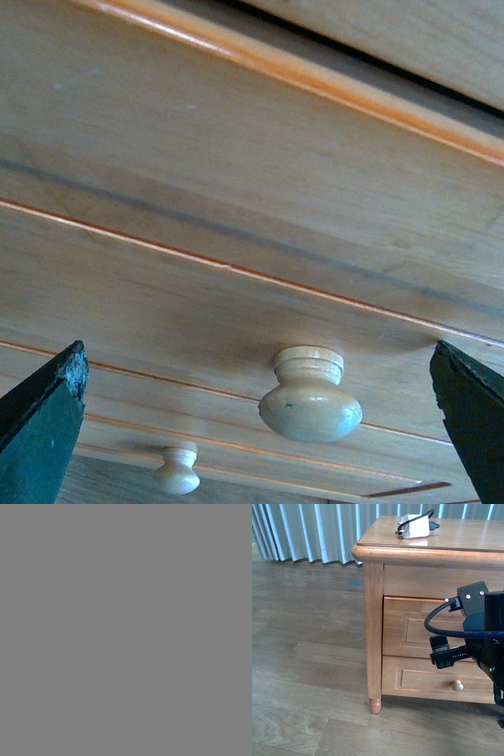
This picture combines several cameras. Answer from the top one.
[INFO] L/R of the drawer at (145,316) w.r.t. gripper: Left.
